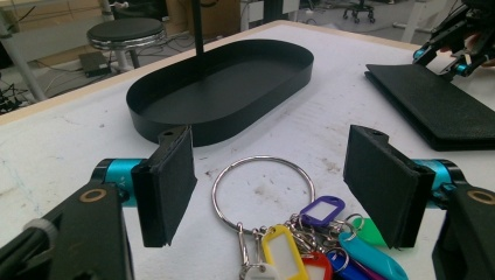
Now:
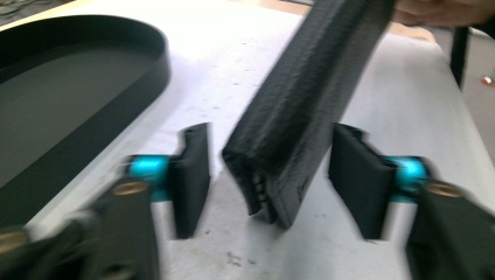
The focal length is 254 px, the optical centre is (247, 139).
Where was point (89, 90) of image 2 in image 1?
[265, 78]
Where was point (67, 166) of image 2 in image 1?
[268, 105]
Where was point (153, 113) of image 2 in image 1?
[303, 93]
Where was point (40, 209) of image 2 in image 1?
[255, 121]
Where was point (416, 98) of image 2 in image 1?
out of view
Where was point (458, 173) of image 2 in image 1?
out of view
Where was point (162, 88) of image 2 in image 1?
[308, 81]
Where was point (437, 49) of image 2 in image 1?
out of view
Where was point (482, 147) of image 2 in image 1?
out of view
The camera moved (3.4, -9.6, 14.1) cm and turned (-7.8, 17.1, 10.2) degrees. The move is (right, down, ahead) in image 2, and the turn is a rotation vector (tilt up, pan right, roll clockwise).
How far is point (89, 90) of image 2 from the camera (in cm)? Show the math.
In image 1: (265, 78)
Lens distortion: small
With the camera's turn undone = (265, 78) rotated by (7.8, -17.1, -10.2) degrees = (172, 42)
Disparity in x = 172 − 89 = 83 px
Pixels from centre = 172 − 247 = -75 px
Depth = (focal length × move right − pixels from centre × move ahead) / disparity = (254 × 3.4 − (-75) × 14.1) / 83 = (863.6 − (-1057.5)) / 83 = 1921.1 / 83 = 23.1 cm
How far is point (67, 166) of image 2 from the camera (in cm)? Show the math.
In image 1: (268, 105)
Lens distortion: small
With the camera's turn undone = (268, 105) rotated by (7.8, -17.1, -10.2) degrees = (181, 71)
Disparity in x = 181 − 67 = 114 px
Pixels from centre = 181 − 247 = -66 px
Depth = (focal length × move right − pixels from centre × move ahead) / disparity = (254 × 3.4 − (-66) × 14.1) / 114 = (863.6 − (-930.6)) / 114 = 1794.2 / 114 = 15.7 cm
